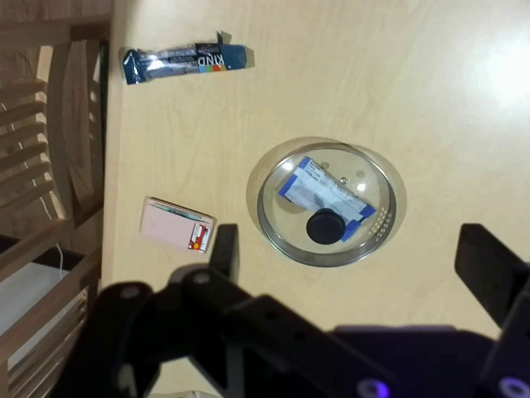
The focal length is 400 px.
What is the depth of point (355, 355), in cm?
7.7
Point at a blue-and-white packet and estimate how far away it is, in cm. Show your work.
Location: (325, 191)
Endpoints: (291, 173), (358, 226)
Apparent span = √((358 - 291)² + (226 - 173)²) = 85 px
Actual span ≈ 13.5 cm
Distance from the camera = focal length × actual span / apparent span = 400 × 13.5 / 85 = 63.5 cm
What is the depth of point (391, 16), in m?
0.50
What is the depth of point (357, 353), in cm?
7.8
